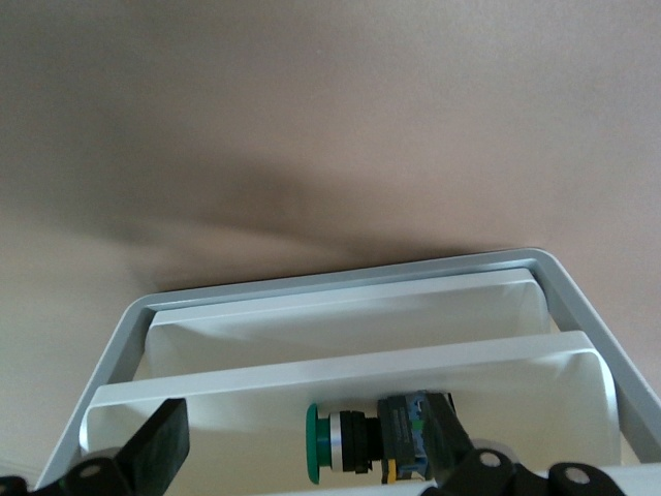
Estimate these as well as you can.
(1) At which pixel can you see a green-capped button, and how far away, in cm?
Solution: (351, 445), 19.2 cm
